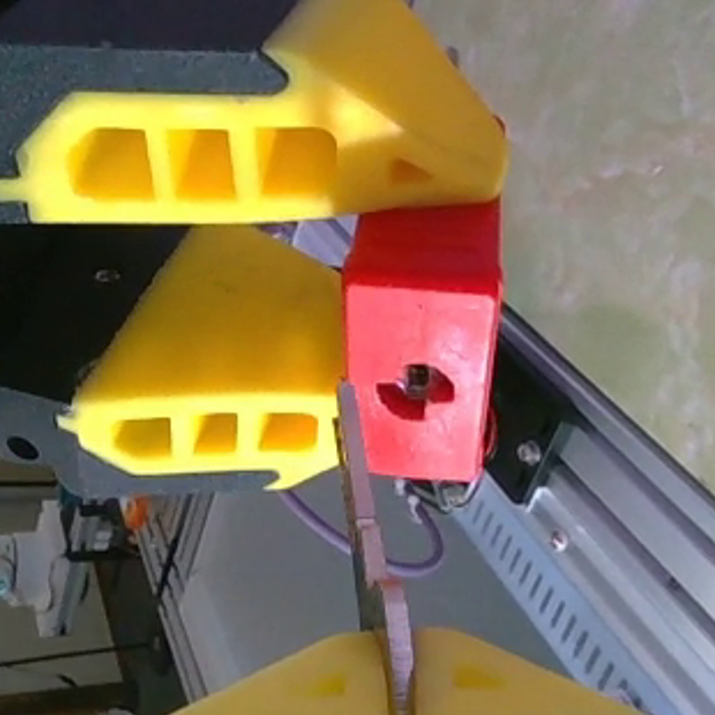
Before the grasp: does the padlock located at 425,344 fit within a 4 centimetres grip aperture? Yep
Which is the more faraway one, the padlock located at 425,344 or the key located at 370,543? The padlock
